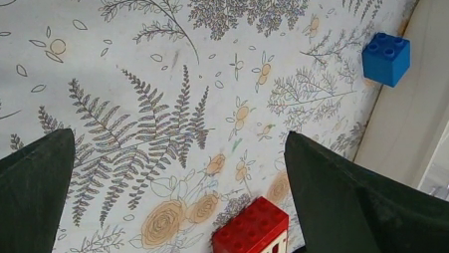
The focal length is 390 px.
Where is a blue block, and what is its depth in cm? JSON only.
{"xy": [386, 54], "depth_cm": 37.0}
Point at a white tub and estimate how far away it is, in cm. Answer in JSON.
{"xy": [431, 124], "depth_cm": 39.2}
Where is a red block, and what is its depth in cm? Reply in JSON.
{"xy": [249, 246], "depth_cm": 31.7}
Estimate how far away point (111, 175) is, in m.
0.230
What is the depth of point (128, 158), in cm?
23.4
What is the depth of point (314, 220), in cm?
11.7
